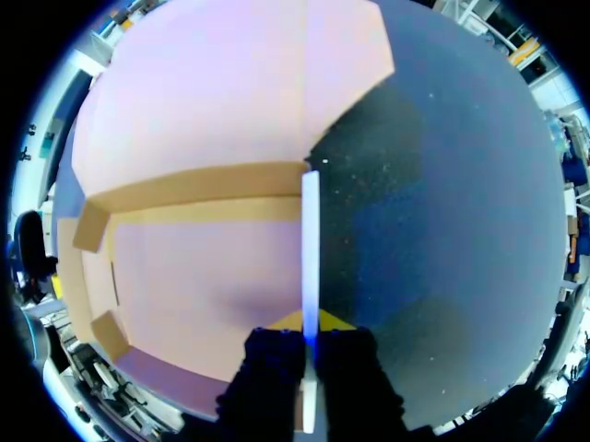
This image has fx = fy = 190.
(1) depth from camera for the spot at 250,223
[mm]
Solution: The depth of the spot at 250,223 is 109 mm.
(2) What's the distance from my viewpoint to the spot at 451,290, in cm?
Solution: Measured from the camera, the spot at 451,290 is 10.5 cm away.
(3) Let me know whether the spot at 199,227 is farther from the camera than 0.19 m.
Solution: No.
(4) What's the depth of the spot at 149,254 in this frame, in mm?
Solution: The z-distance from the camera to the spot at 149,254 is 111 mm.
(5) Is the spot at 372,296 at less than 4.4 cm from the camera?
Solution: No.
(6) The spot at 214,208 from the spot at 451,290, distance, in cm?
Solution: The real-world distance between the spot at 214,208 and the spot at 451,290 is approximately 16.8 cm.
